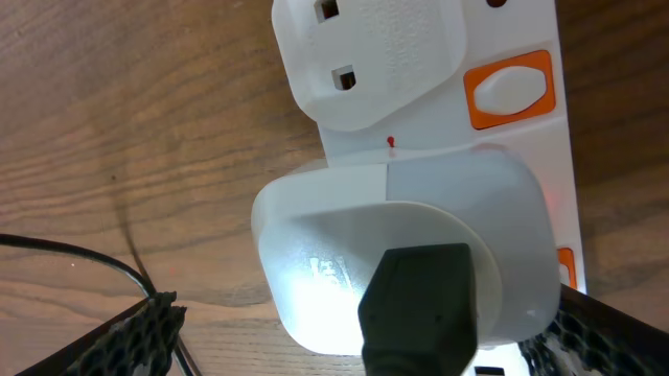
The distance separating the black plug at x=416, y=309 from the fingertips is 2.0in.
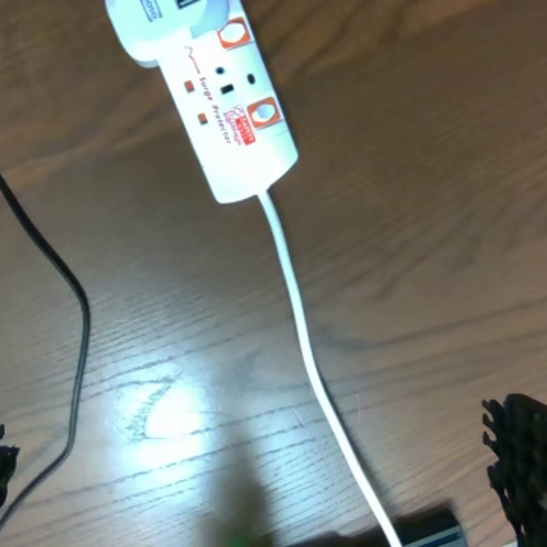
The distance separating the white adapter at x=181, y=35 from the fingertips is 10.3in.
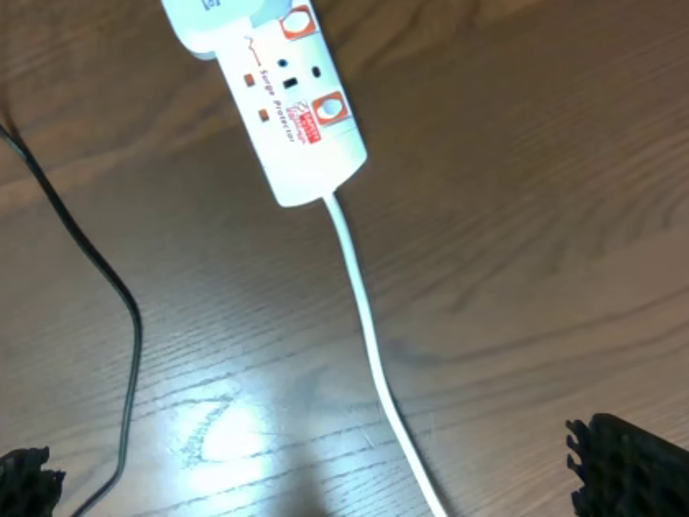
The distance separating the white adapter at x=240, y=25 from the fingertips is 10.3in.
